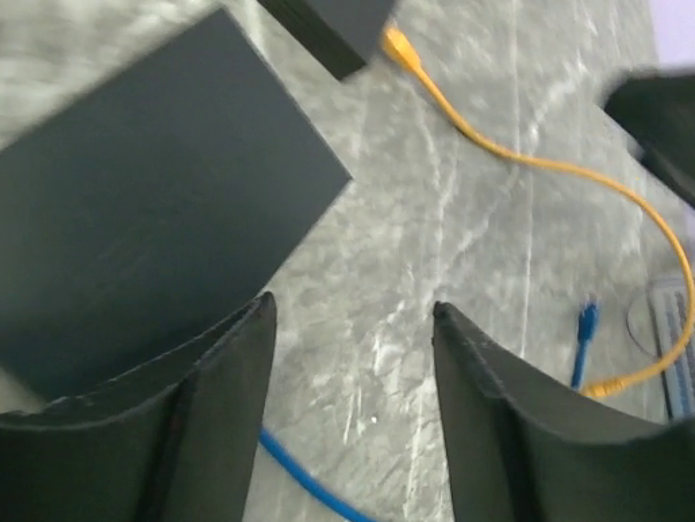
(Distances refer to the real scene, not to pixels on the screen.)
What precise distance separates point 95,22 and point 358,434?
0.228m

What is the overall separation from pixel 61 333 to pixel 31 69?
0.334 ft

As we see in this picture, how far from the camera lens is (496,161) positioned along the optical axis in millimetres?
395

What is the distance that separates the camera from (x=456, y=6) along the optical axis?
384 mm

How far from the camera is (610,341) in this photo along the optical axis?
48.5cm

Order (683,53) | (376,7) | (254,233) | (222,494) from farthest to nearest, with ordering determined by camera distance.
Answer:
(683,53) → (376,7) → (254,233) → (222,494)

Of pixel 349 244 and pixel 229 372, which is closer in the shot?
pixel 229 372

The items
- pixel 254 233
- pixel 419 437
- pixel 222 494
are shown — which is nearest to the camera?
pixel 222 494

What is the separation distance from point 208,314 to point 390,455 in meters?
0.144

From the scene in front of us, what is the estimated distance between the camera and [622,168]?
552mm

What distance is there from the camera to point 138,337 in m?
0.191

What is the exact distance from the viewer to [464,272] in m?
0.354

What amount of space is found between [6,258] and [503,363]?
0.153m

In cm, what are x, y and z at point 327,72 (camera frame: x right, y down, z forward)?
(-1.1, -10.6, 29.5)

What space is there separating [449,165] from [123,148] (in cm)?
22.3

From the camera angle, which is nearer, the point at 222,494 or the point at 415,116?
the point at 222,494

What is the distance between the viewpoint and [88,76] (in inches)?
8.41

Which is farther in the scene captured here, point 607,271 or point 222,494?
point 607,271

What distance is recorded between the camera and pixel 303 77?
0.284 m

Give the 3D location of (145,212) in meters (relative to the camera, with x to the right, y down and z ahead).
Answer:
(-0.074, -0.018, 0.197)

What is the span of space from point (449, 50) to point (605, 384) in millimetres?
279

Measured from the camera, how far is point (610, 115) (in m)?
0.175

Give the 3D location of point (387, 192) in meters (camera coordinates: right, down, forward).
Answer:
(0.024, -0.041, 0.315)
